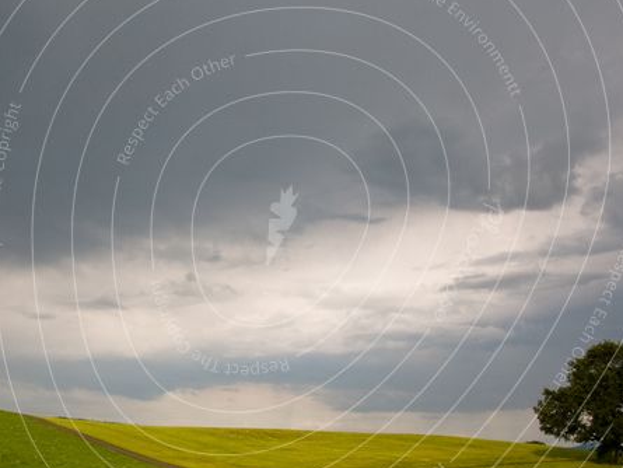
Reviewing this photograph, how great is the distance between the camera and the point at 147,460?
7408 centimetres

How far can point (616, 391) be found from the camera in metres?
77.6

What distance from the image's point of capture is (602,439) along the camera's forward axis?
7882 cm

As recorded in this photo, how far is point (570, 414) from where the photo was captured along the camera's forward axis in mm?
79777

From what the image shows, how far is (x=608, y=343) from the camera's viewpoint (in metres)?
79.8

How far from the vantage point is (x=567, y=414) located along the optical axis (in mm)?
80137

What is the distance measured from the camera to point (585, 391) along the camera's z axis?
78824 mm
